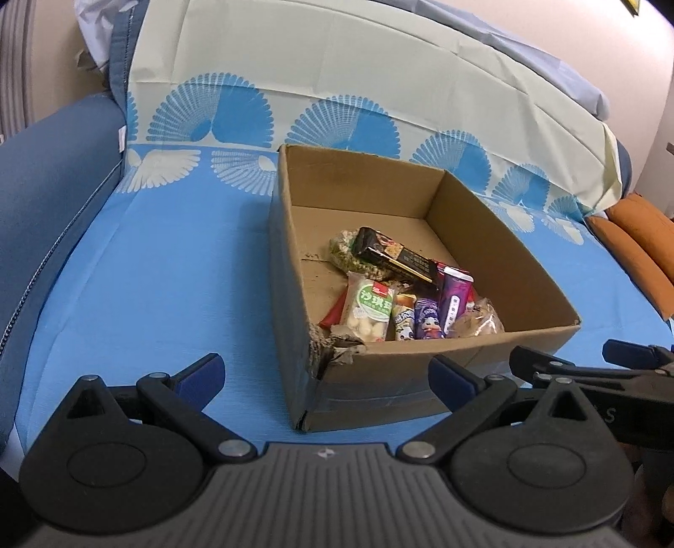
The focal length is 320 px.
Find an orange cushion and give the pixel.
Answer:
[636, 236]

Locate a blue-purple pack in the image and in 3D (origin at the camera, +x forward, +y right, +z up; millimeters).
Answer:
[428, 323], at (292, 96, -39)

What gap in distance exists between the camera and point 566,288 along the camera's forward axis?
53.8cm

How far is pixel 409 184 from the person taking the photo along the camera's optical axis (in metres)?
0.48

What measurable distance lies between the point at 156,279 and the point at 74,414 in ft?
1.03

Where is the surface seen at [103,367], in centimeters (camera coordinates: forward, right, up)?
(24.2, -22.2, -8.4)

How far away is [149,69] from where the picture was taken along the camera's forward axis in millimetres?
444

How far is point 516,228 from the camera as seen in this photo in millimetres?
686

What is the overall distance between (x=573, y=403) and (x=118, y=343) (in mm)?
354

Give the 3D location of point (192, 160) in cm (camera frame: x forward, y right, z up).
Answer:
(57.0, -28.2, 25.2)

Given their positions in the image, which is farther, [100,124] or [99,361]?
[100,124]

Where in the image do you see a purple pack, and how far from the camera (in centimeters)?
(453, 297), 34.4 centimeters

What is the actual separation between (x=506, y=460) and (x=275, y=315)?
28.1 centimetres

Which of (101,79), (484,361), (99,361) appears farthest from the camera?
(101,79)

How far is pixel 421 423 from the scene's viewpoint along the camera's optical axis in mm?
274

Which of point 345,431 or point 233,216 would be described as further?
point 233,216

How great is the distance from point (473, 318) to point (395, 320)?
0.266 feet

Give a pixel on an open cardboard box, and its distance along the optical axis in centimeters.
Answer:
(497,236), 37.3 centimeters

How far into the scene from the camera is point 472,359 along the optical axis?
0.20 meters

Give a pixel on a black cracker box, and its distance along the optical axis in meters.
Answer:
(392, 253), 0.362 meters

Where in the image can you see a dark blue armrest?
[46, 189]

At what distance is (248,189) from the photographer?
0.55m

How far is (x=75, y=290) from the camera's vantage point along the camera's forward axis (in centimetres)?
29.7
